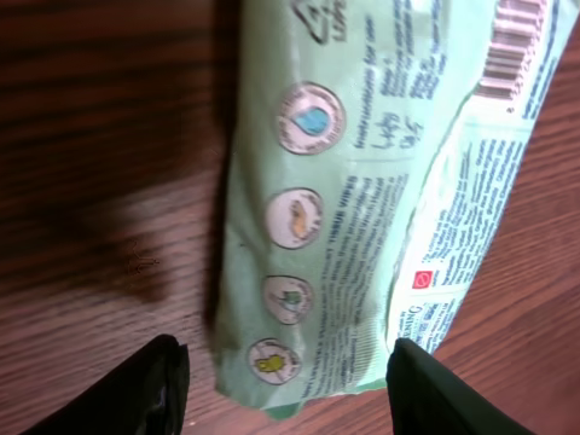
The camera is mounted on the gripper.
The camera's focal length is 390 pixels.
to point at the green wipes pack near (393, 91) how must the gripper move in left right and up down
Use cm.
right by 2.1, up by 6.2
Are my finger tips less than 6 cm off from the barcode near (511, 36)? Yes or no?
no
